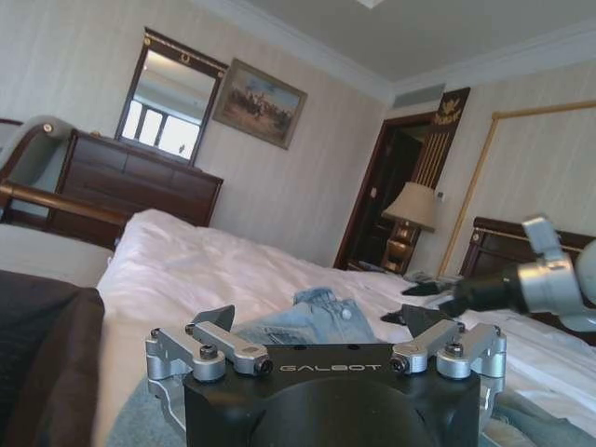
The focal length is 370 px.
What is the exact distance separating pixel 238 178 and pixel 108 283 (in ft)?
10.150

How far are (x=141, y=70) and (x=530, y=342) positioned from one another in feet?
11.071

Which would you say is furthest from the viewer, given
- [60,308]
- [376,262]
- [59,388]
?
[376,262]

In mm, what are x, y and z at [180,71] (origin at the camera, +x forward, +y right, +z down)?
(3273, -1065, -1401)

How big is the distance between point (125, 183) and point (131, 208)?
197 mm

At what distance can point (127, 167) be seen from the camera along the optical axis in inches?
112.52

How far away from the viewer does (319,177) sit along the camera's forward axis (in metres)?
3.979

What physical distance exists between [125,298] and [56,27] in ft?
11.125

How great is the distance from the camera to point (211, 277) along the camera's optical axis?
2.835ft

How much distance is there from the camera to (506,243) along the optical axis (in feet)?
7.590

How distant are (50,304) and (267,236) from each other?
345.0 cm

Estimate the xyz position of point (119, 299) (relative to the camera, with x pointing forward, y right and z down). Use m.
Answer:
(0.544, -0.267, 0.107)

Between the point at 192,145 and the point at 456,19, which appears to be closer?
the point at 456,19

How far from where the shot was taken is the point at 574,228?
79.98 inches

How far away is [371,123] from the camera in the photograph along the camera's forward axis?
4096 millimetres

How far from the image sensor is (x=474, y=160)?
2.792 m

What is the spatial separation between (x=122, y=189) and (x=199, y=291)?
8.271 ft

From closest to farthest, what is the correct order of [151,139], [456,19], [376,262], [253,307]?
[253,307] → [456,19] → [151,139] → [376,262]

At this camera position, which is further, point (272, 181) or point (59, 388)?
point (272, 181)

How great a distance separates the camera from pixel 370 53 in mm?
3563

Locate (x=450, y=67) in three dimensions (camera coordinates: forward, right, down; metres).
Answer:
(3.300, 1.364, -1.449)

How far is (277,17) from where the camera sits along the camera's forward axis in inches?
135.80
